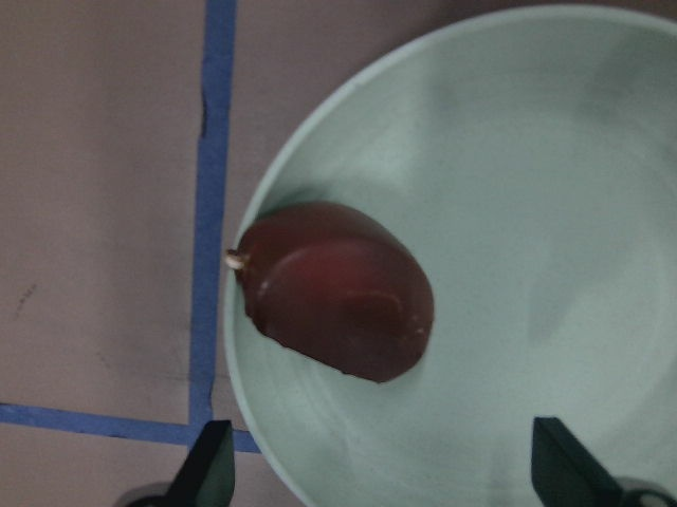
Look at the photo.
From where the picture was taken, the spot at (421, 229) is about 17.2 cm away.
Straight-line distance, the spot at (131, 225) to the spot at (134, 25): 6.8 cm.
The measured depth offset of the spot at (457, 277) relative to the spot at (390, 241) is 3.5 cm.
